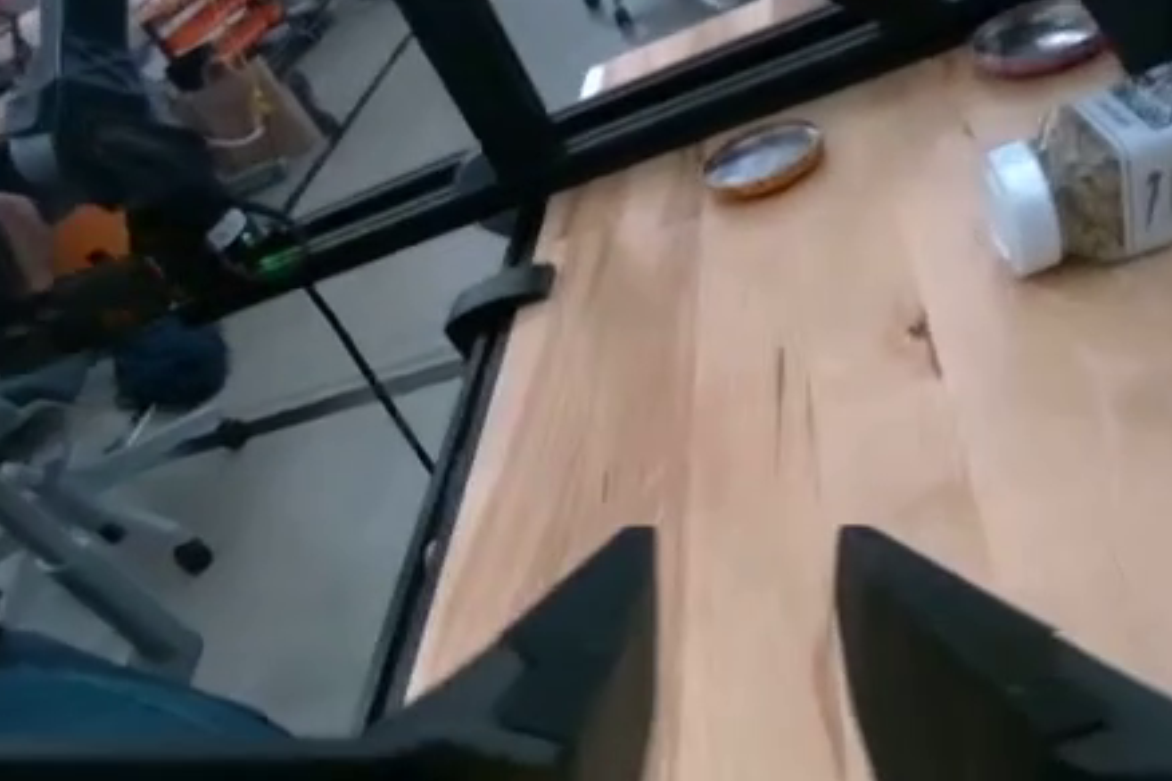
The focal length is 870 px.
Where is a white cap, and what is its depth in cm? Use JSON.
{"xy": [1023, 212], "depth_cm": 28.7}
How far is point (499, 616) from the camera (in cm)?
28.8
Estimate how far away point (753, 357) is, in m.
0.33
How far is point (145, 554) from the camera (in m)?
1.89
